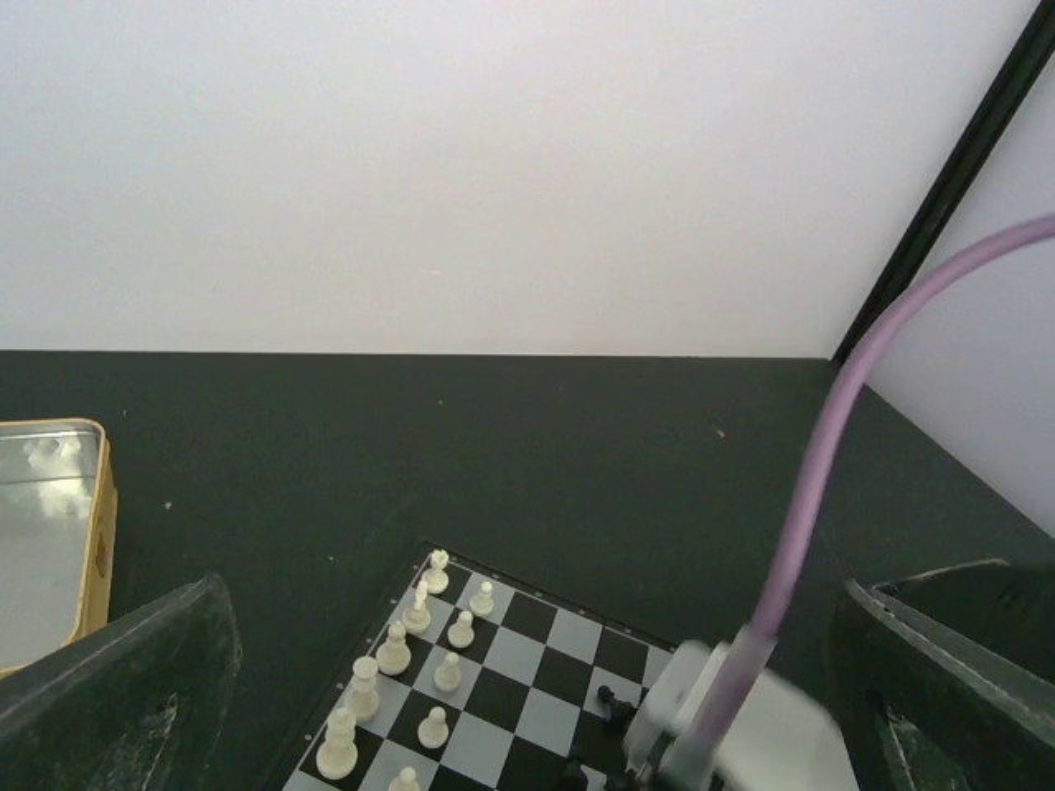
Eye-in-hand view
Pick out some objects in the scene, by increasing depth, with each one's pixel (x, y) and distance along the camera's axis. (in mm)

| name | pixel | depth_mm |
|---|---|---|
| white chess piece | [337, 757] | 316 |
| white chess piece | [432, 730] | 338 |
| white chess piece | [361, 696] | 338 |
| white chess piece | [393, 656] | 365 |
| white chess piece | [447, 678] | 368 |
| chessboard | [521, 697] | 374 |
| white chess piece | [416, 618] | 390 |
| white chess piece | [460, 635] | 392 |
| white chess piece | [482, 605] | 413 |
| white chess piece | [436, 577] | 421 |

